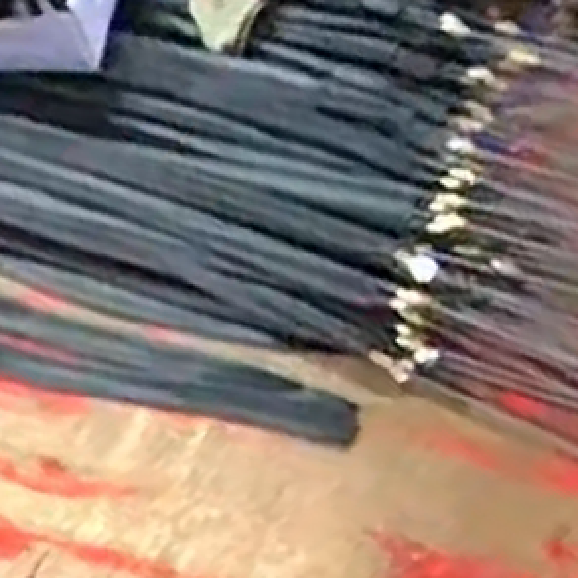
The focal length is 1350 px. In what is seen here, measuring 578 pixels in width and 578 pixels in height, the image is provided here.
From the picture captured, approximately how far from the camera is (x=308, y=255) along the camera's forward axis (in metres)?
0.97

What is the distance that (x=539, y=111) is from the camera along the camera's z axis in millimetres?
1022

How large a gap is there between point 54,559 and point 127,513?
0.06 metres

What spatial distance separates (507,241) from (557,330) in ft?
0.24

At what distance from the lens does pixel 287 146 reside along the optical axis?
1019 millimetres

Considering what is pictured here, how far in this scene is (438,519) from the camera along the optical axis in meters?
0.89

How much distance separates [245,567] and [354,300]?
0.20 metres

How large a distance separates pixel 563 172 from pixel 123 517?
15.81 inches

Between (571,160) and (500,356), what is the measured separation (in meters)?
0.16

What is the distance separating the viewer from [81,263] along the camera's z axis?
1027 millimetres

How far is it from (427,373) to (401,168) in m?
0.16

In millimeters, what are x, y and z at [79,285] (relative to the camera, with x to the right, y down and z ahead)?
(-156, -3, 1022)

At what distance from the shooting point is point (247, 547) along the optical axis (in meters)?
0.90

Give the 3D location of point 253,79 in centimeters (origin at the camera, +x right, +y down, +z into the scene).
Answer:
(-2.7, -16.2, 105.7)

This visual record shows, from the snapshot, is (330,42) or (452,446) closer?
(452,446)

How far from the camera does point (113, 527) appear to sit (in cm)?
92.3

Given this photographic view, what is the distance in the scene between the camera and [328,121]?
1022 millimetres

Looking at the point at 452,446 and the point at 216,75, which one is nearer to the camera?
the point at 452,446

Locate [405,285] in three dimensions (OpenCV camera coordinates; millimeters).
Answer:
(82, -3, 944)

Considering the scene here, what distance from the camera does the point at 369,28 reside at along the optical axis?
3.478ft
